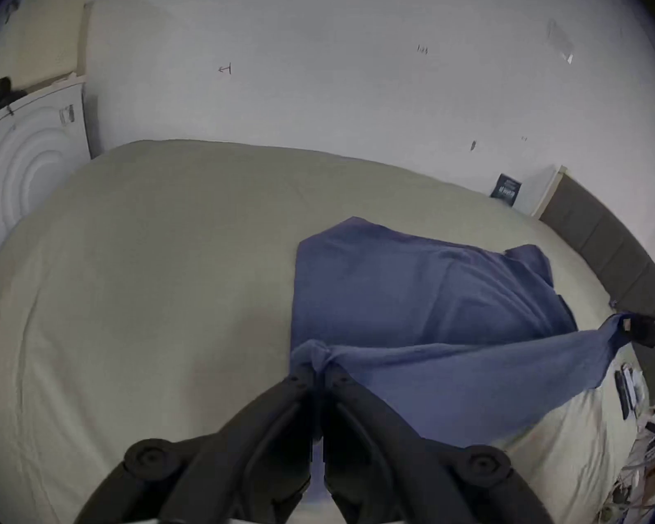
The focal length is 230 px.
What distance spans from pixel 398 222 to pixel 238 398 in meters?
0.411

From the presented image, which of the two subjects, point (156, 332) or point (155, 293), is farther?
point (155, 293)

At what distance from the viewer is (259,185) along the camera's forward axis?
46.5cm

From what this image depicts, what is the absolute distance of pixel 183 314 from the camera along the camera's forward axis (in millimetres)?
215

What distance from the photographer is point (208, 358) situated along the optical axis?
0.188 metres

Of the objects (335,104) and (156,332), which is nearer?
(156,332)

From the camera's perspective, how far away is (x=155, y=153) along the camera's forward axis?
557 millimetres

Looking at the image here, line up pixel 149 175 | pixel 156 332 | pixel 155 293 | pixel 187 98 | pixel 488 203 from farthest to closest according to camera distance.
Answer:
pixel 488 203 → pixel 187 98 → pixel 149 175 → pixel 155 293 → pixel 156 332

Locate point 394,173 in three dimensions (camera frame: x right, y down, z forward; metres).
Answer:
(0.224, -0.298, 0.726)

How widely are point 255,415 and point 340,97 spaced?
0.861 meters

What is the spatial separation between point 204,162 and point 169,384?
1.833 ft

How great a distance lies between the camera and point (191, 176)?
0.457m

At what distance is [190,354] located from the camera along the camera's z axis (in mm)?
186

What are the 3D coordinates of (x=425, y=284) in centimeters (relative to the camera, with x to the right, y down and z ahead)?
(13.1, 2.9, 29.2)

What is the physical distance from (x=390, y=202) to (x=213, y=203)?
38.2 cm

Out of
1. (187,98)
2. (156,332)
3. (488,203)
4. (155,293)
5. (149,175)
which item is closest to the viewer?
(156,332)

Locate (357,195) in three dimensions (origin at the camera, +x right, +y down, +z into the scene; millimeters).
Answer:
(69, -152, 514)

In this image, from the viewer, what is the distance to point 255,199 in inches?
16.33

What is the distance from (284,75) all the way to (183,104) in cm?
38.2

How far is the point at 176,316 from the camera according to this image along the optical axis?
210mm

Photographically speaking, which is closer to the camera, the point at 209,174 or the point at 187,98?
the point at 209,174

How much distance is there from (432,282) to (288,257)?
199mm

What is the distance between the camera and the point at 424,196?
24.20 inches
